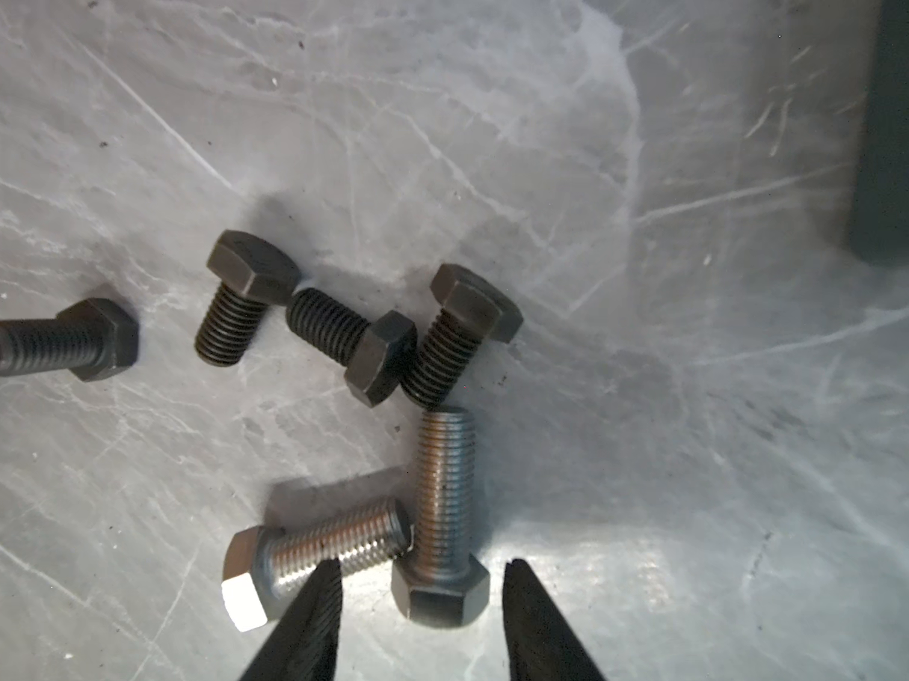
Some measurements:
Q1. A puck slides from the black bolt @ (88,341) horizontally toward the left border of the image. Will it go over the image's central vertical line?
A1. no

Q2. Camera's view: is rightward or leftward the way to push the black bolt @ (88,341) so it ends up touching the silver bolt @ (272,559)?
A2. rightward

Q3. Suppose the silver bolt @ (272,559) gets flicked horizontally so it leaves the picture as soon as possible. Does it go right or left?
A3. left

